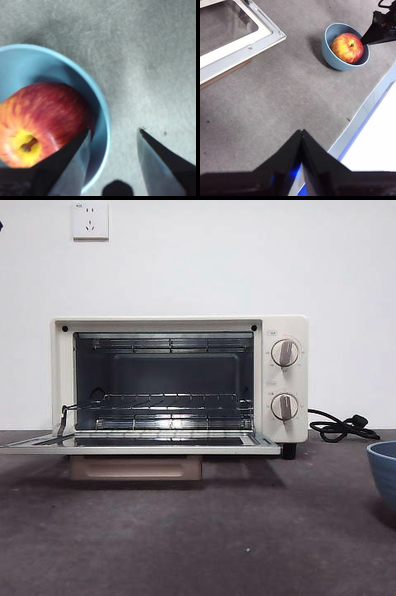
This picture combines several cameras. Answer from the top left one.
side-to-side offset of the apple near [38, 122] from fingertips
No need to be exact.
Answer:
Left 5 centimeters.
